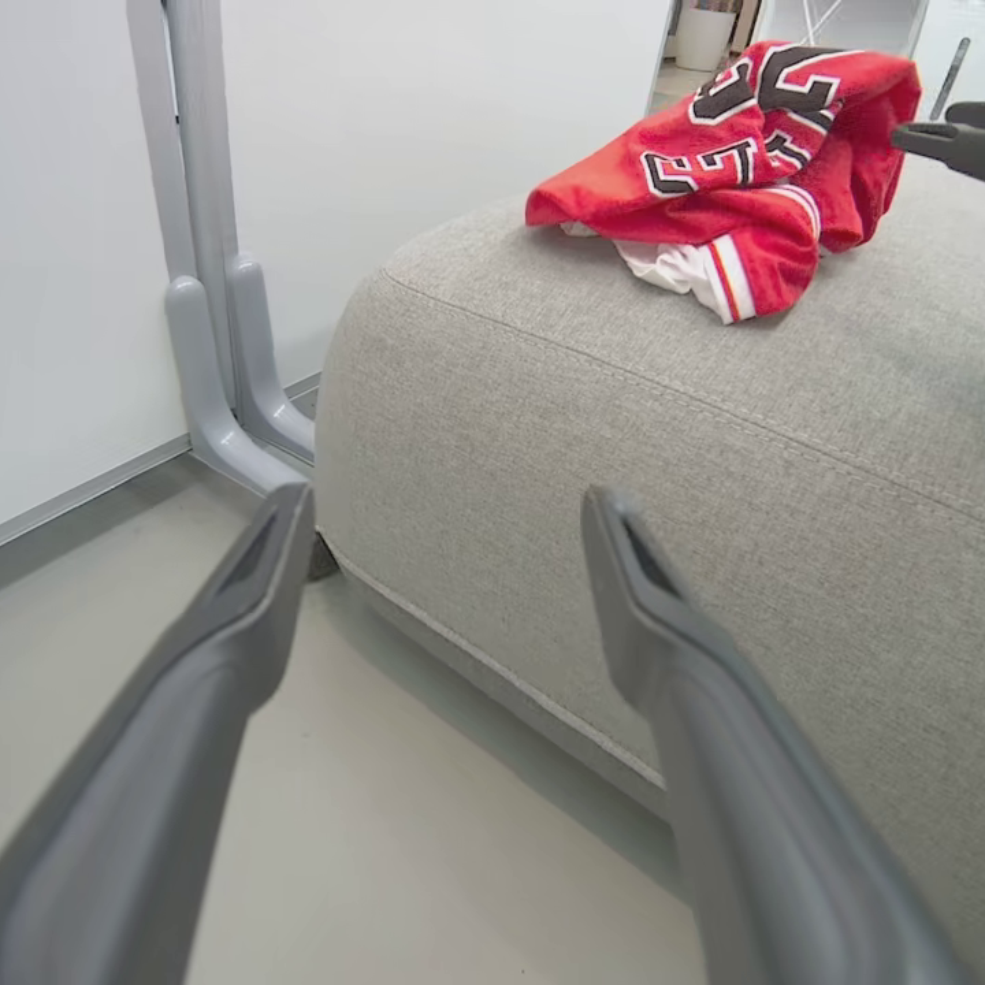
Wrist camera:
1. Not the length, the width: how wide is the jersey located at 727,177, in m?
0.16
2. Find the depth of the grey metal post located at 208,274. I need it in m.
0.60
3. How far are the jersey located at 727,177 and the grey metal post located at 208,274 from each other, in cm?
44
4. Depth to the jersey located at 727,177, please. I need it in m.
0.33
